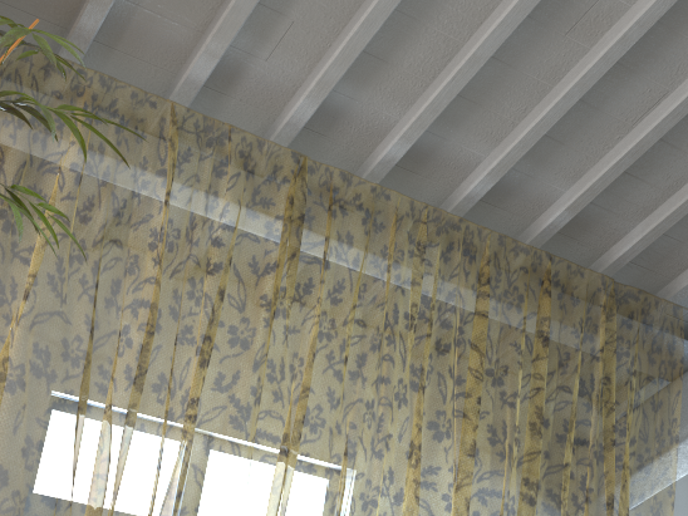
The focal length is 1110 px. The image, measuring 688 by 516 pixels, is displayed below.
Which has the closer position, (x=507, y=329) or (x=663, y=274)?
(x=663, y=274)

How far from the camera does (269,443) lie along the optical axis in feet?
30.5

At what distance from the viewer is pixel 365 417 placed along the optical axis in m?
8.60

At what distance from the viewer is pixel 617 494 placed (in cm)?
974

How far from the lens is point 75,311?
9.55m

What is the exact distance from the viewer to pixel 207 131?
9.97 metres

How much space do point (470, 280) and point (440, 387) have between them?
121cm

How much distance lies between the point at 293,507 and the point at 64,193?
3.38 meters

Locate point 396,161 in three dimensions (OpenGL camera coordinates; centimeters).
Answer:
(20, 38, -444)

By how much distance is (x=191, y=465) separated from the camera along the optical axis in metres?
9.30

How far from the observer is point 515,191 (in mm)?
4723

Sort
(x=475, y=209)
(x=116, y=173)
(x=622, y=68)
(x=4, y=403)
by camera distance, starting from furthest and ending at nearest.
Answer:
(x=116, y=173) → (x=4, y=403) → (x=475, y=209) → (x=622, y=68)

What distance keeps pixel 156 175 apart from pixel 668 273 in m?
5.56

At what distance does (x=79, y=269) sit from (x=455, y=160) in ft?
19.2

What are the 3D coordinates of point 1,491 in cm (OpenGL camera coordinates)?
(-276, -188, -878)

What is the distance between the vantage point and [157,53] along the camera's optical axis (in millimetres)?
4008

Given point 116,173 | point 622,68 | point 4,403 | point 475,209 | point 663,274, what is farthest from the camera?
point 116,173

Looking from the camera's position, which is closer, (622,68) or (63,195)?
(622,68)

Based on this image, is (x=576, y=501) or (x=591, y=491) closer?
(x=591, y=491)

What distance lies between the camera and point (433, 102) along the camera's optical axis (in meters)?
4.22

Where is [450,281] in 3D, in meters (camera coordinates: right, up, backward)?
(0.92, -0.21, -9.76)

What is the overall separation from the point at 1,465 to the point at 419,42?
618 centimetres

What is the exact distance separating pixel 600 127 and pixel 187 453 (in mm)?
9861
